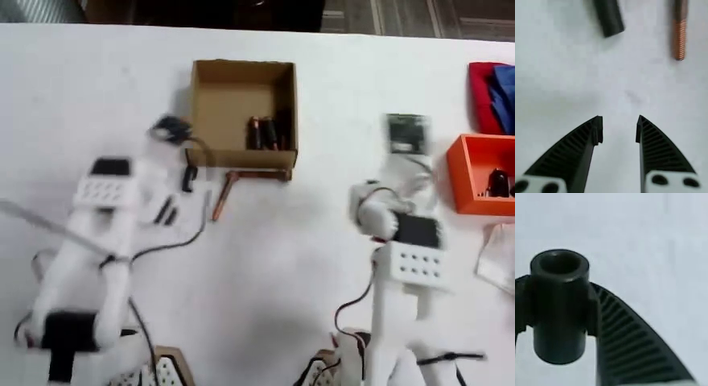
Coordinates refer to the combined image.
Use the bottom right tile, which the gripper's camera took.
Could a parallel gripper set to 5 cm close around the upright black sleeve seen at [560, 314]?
Yep.
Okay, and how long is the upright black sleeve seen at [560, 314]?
That's around 4.3 cm.
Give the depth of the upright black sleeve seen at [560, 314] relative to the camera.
Approximately 12.3 cm.
